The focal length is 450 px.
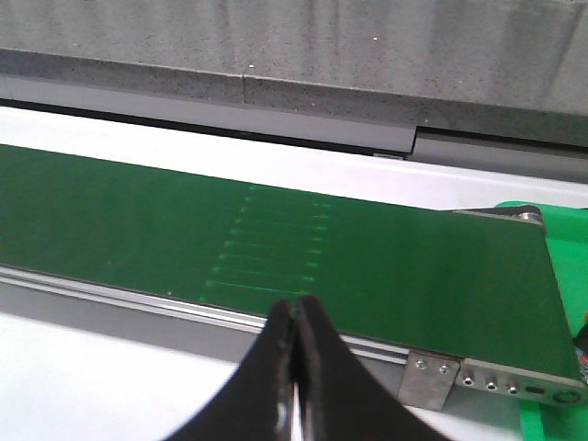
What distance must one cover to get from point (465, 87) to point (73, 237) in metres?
0.459

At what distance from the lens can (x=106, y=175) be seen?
44.5 cm

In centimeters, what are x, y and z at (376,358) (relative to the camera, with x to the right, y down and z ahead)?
(6.1, 10.7, 32.7)

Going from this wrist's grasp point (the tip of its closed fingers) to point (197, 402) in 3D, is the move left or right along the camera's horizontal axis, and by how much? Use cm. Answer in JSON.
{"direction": "left", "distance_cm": 7.5}

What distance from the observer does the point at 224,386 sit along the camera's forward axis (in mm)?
76

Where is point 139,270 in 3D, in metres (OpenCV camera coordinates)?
(-0.119, 0.048, 0.356)

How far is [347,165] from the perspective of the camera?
58.5cm

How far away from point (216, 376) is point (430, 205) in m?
0.308

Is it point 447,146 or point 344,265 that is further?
point 447,146

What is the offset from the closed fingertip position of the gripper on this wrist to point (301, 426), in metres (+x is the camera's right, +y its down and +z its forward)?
(-0.001, 0.013, -0.022)

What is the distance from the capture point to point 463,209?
0.418 metres

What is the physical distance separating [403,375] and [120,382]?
0.718 ft

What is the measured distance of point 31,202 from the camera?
41.5 cm

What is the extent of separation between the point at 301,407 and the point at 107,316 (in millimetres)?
358

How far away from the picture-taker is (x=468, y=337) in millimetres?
316

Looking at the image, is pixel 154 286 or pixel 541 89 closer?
pixel 154 286

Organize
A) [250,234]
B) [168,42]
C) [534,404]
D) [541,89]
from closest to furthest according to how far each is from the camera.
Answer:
[534,404] → [250,234] → [541,89] → [168,42]

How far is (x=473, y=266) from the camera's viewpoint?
365 millimetres

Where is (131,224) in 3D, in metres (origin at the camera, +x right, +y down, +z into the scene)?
(-0.138, 0.013, 0.394)

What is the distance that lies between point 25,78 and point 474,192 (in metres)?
0.630

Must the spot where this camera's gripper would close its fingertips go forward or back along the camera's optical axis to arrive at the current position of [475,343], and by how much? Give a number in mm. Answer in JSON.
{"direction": "forward", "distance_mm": 196}

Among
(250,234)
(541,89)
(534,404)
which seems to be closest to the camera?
(534,404)

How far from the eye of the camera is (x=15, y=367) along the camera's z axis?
0.369 meters

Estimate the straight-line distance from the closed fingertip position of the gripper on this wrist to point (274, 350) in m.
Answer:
0.031

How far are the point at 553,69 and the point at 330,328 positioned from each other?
0.637 metres

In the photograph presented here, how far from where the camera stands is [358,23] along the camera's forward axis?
714mm
